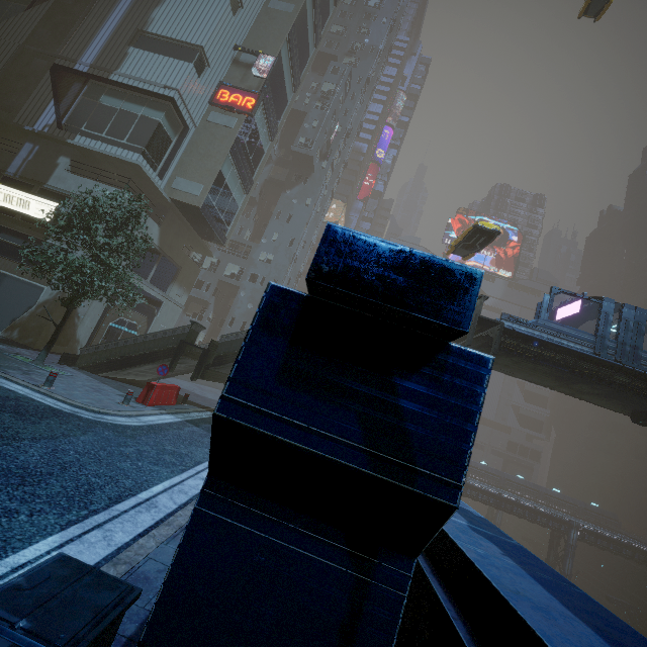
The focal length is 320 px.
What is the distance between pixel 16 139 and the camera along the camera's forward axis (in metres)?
21.8

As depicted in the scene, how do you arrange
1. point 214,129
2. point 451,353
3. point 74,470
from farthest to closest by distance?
point 214,129 → point 74,470 → point 451,353

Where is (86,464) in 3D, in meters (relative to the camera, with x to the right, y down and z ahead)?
(-4.71, 2.80, 6.43)

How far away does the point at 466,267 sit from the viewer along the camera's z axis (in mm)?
2150

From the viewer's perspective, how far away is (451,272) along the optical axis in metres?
2.14

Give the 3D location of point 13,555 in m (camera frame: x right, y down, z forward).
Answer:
(-3.48, 2.60, 3.63)

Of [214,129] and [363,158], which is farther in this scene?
[363,158]

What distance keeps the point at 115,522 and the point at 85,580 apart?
4.21 meters

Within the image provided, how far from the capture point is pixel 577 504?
163 feet

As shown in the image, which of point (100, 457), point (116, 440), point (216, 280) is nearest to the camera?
point (100, 457)

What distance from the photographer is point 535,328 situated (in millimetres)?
15898

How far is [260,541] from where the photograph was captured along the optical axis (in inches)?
97.6

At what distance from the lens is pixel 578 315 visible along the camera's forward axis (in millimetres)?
19562

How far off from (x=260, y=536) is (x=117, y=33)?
32.3 meters

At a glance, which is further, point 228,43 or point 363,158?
point 363,158

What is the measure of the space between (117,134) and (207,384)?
2332cm

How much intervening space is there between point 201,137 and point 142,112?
3862mm

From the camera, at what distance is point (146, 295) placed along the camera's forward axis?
81.1 feet

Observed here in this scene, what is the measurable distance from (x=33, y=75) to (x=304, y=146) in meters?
26.2

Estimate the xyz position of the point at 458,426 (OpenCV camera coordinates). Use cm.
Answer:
(92, 70, 219)

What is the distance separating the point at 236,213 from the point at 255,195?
1551 centimetres

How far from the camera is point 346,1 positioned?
4825cm

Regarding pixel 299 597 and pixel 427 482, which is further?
pixel 299 597
